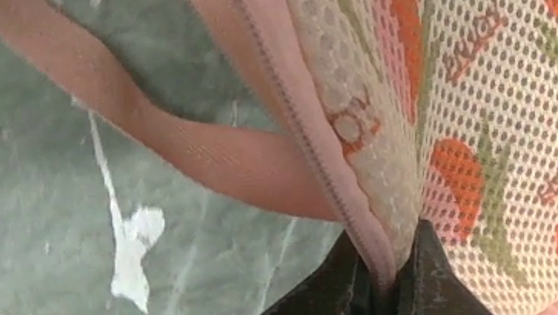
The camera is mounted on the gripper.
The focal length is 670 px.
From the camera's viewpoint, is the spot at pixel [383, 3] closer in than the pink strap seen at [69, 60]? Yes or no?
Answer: Yes
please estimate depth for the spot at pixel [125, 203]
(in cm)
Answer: I'd estimate 19.4 cm.
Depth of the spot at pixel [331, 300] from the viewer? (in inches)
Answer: It's roughly 3.7 in from the lens.
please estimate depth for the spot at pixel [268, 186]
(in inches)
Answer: I'd estimate 8.1 in.
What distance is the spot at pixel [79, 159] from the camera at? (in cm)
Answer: The spot at pixel [79, 159] sits about 18.5 cm away.
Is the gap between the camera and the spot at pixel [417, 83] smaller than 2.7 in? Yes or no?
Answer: No
